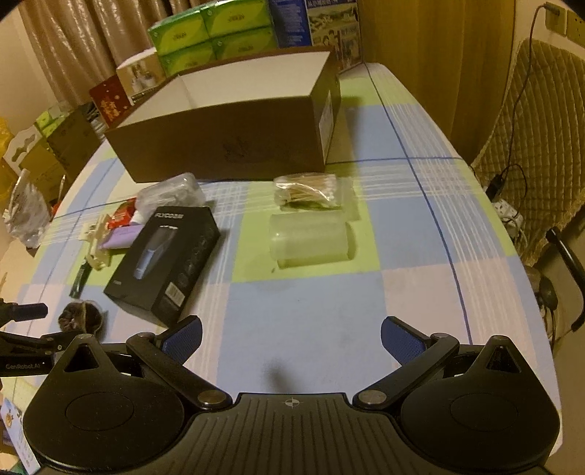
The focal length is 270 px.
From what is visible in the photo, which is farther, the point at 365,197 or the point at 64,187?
the point at 64,187

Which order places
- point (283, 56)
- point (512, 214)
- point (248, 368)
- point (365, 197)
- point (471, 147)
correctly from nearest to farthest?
point (248, 368) < point (365, 197) < point (283, 56) < point (512, 214) < point (471, 147)

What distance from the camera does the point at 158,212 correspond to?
29.1 cm

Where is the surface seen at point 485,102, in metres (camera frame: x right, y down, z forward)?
(0.637, -0.502, 0.630)

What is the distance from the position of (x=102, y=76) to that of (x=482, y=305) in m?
1.890

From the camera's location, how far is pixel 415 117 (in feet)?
1.293

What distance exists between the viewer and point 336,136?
38.7 cm

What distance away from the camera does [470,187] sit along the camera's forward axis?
0.960ft

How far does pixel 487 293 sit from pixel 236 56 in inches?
23.93

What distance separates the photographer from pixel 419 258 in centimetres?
24.9

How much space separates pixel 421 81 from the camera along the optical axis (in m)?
0.614

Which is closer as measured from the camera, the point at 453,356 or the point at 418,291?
the point at 453,356

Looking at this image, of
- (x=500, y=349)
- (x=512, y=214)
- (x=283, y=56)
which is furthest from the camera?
(x=512, y=214)

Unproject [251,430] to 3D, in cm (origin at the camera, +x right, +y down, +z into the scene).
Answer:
(-0.8, 3.5, 4.7)

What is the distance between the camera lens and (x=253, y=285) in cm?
26.4

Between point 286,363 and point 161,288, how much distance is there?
0.129 m

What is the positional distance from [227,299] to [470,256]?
25.0 centimetres

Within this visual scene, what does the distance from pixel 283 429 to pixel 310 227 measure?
22.2 cm

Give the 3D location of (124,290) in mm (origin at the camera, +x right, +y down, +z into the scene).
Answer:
(-162, 35, 230)

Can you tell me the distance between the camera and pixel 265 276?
26.8 cm

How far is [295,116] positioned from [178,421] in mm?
281

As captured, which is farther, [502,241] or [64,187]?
[64,187]

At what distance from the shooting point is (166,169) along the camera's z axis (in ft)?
1.230
